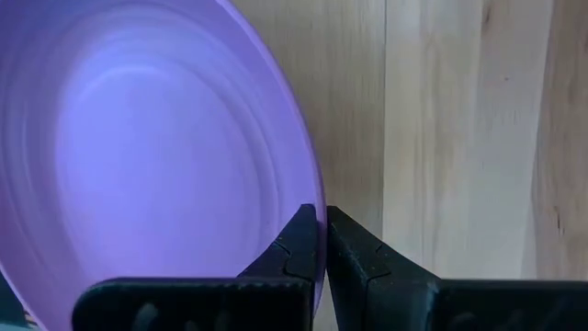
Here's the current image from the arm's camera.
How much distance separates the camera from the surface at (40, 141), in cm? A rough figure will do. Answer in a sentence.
The estimated depth of the surface at (40, 141) from the camera is 16 centimetres.
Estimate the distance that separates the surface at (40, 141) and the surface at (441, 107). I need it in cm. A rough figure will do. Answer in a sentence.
The real-world distance between the surface at (40, 141) and the surface at (441, 107) is approximately 27 centimetres.
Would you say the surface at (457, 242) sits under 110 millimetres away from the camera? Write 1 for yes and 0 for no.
0
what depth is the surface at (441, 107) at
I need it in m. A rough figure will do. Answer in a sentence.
The surface at (441, 107) sits 0.24 metres from the camera.
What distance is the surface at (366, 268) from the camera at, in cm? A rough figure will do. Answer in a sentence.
Along the camera's viewing axis, the surface at (366, 268) is 6 centimetres out.
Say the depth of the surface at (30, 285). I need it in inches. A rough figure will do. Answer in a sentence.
The camera is separated from the surface at (30, 285) by 6 inches.
